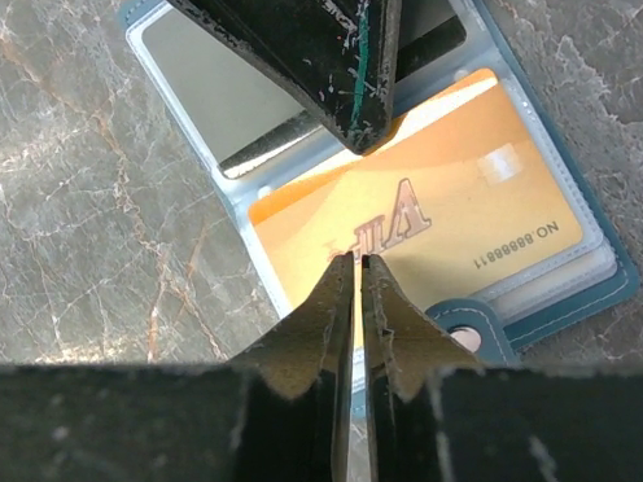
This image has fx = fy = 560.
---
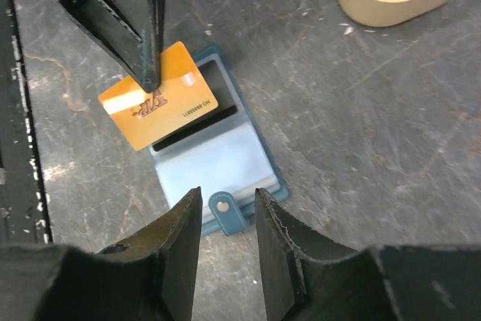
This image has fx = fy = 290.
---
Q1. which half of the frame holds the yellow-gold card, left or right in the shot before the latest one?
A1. right

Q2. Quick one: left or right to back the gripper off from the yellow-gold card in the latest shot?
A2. right

